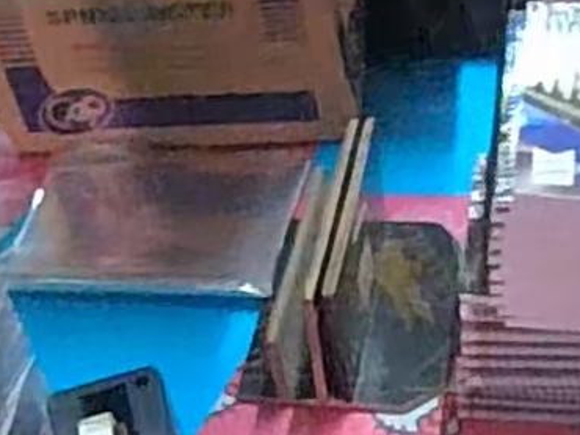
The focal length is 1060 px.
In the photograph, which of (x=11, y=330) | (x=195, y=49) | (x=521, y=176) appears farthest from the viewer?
(x=195, y=49)

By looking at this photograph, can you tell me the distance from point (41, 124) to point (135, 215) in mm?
132

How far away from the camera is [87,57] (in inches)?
39.32

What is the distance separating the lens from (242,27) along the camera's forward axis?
95.6cm

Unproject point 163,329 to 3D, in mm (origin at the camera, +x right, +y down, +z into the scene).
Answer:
(-106, 95, 900)

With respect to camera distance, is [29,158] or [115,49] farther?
[29,158]

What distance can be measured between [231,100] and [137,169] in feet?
0.43

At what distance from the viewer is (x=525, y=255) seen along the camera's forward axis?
0.62 m

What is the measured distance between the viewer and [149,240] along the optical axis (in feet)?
3.66

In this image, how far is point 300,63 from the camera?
967 mm

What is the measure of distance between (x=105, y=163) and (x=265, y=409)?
0.38 m

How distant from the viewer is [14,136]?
1.07 m

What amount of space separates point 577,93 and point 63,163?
581 millimetres

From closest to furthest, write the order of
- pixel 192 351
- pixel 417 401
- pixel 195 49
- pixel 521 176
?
1. pixel 521 176
2. pixel 417 401
3. pixel 192 351
4. pixel 195 49

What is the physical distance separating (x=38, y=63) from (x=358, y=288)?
398 mm

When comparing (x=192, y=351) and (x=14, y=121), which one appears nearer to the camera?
(x=192, y=351)

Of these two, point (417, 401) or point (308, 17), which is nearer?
point (417, 401)

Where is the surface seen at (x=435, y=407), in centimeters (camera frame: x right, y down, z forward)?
(10.6, 14.0, 77.0)

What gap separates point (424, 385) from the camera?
78.5 cm

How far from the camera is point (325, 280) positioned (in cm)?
71.7

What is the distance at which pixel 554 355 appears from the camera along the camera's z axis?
2.250ft

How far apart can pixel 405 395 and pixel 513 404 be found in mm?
83

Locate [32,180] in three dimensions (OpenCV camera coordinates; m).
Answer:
(-0.254, -0.036, 1.070)
